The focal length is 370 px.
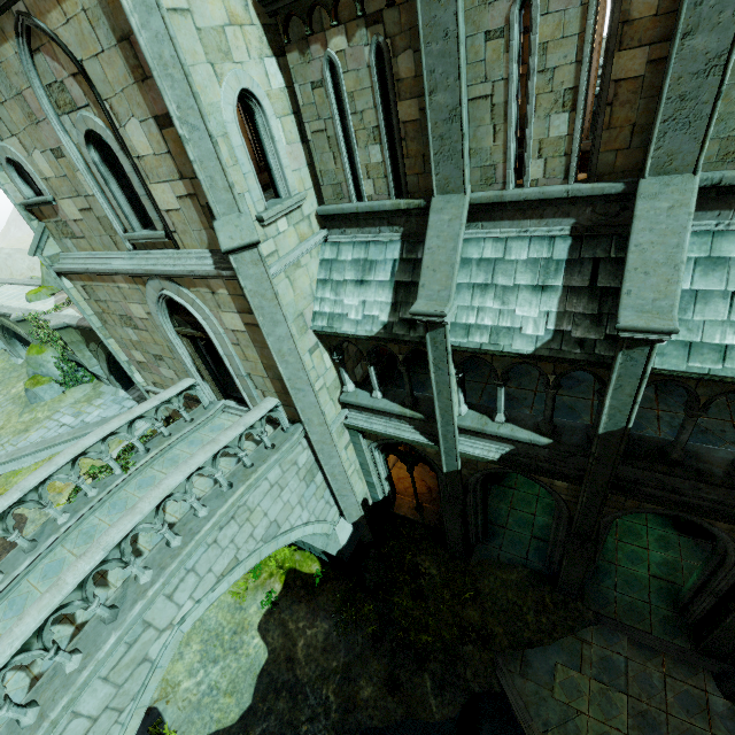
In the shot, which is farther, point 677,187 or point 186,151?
point 186,151

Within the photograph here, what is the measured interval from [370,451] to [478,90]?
932 cm

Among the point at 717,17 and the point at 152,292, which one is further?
the point at 152,292

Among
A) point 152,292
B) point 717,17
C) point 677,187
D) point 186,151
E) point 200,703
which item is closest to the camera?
point 717,17

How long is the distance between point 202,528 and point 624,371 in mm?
8063

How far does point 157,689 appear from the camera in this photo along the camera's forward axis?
11.1 m

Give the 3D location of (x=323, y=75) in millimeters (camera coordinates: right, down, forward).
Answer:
(-807, -5337, 6711)

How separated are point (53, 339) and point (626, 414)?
27746mm

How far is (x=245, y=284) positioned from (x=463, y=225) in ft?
13.6

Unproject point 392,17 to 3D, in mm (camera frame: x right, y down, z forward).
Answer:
(386, -5471, 5750)

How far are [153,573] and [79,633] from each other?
124 cm

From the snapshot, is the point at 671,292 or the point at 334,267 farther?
the point at 334,267

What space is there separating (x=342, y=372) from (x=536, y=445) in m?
5.05

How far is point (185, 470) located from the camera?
689 centimetres

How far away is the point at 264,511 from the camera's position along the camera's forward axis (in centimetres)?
878

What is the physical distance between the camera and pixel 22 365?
28578mm

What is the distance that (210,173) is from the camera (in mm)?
6035

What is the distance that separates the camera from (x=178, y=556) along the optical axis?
6.75m

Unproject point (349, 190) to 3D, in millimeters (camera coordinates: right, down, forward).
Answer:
(-379, -3774, 7816)

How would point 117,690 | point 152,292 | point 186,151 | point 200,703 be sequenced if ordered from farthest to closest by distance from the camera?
point 200,703 → point 152,292 → point 117,690 → point 186,151

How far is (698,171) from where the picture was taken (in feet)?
16.6

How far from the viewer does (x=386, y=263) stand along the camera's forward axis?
26.2ft

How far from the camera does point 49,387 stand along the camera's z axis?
75.1 feet
